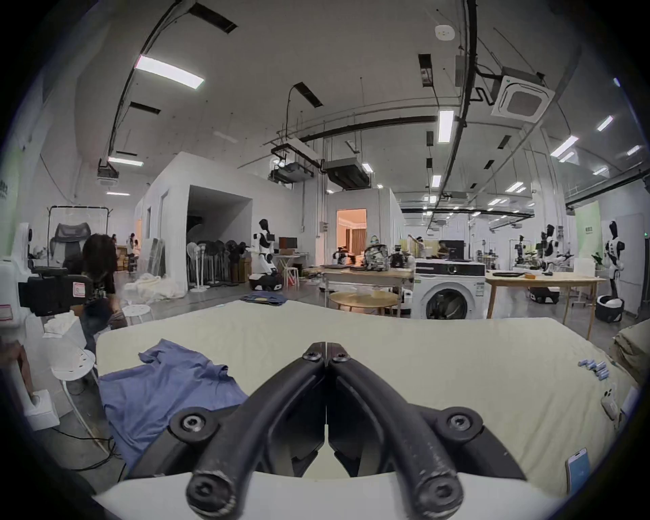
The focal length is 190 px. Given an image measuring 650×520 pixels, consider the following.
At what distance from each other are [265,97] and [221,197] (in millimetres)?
3158

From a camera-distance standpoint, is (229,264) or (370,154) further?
(370,154)

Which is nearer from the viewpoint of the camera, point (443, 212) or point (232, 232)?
point (232, 232)

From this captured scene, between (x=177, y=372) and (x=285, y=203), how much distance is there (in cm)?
639.5

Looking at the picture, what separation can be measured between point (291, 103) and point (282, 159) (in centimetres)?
183.9

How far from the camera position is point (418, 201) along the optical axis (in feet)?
27.735

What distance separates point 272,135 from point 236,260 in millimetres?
4887

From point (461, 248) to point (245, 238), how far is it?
7840mm

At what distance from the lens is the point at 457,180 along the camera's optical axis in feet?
24.394

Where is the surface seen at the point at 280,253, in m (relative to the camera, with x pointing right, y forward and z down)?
(-1.304, 5.494, -0.189)

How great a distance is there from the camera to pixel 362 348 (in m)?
0.657

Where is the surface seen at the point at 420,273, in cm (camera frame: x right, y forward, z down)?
(73.3, 136.0, 10.3)

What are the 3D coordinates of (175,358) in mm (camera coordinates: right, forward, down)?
(-455, 419, 299)

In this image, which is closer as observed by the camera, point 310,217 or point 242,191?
point 242,191

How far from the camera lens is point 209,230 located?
6032 millimetres

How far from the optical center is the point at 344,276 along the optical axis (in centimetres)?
174.7

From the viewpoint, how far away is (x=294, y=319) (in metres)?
0.929

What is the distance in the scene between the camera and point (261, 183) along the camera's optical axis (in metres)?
5.279

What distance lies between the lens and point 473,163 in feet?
20.767

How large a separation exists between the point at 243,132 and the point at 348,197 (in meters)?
4.636

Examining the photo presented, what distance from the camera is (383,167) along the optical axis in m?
8.313
